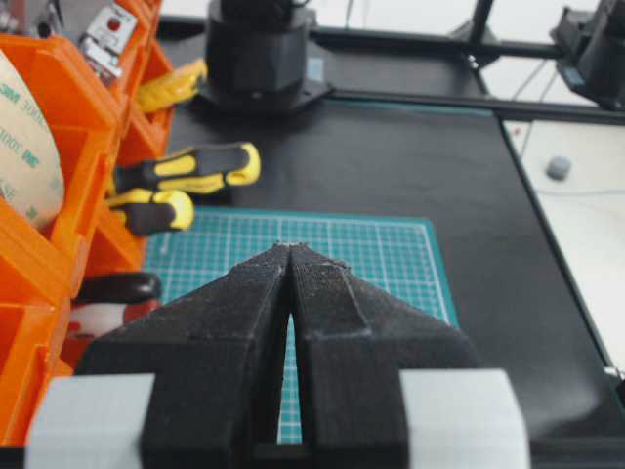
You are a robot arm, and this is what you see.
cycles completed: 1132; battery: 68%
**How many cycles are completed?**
1132 cycles are completed.

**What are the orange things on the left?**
Plastic storage bins

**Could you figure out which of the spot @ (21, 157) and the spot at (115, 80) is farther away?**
spot at (115, 80)

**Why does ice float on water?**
Ice floats because it is less dense than liquid water.

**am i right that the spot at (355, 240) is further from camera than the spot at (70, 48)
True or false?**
true

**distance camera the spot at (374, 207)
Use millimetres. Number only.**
637

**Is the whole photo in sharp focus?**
No, the image looks somewhat soft and blurry overall.

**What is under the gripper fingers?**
A green gridded mat

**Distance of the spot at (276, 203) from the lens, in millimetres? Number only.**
626

